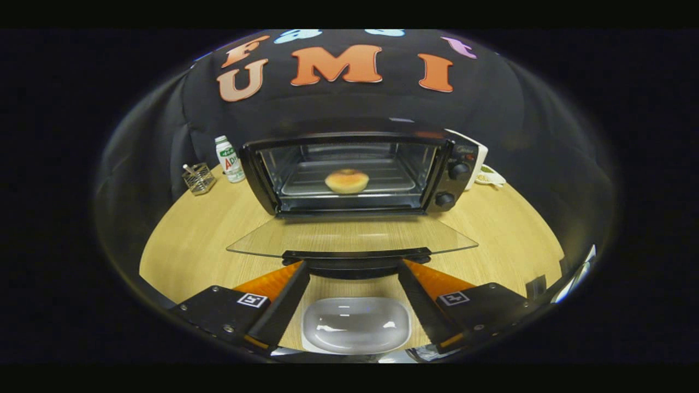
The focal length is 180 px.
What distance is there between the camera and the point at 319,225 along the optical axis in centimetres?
34.0

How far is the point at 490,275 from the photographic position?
21.7cm

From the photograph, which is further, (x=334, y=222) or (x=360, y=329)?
(x=334, y=222)

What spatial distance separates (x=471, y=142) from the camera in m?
0.223

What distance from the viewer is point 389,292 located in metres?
0.220

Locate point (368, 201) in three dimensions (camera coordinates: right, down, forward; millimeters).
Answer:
(26, -5, 325)

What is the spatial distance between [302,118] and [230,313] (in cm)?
88.2

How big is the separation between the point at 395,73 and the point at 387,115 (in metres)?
0.254

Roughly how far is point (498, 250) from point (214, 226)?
63.0 cm

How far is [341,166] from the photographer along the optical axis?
413 millimetres

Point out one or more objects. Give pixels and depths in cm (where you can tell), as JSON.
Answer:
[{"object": "empty white plate", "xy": [356, 325], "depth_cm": 17.6}, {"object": "black toaster oven", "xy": [349, 141], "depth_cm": 22.5}, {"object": "small wire basket", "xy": [198, 178]}, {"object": "round golden bun", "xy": [347, 180], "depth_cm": 28.5}, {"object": "green cap", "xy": [221, 139], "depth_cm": 38.9}]

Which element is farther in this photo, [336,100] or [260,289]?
[336,100]

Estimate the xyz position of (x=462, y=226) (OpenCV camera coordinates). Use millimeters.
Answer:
(229, 55, 325)

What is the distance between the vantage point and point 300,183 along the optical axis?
0.338 meters

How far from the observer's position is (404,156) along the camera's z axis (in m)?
0.402

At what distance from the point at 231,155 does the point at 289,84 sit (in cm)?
49.8

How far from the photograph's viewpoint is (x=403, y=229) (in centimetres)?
32.6

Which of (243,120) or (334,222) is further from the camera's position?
(243,120)
